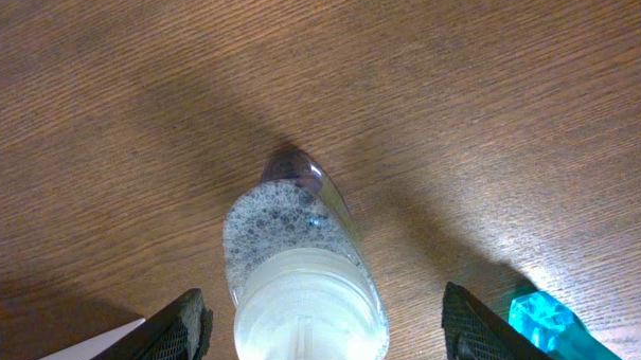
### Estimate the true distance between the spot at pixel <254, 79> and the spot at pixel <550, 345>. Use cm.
Around 22.6 cm.

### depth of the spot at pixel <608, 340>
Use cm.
The spot at pixel <608, 340> sits about 23.8 cm away.

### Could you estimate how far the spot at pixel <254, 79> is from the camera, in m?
I'd say 0.201 m.

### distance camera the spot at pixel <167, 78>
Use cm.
The spot at pixel <167, 78> sits about 20.0 cm away.

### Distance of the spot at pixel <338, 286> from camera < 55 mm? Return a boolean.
false

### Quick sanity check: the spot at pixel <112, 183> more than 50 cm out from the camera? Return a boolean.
false

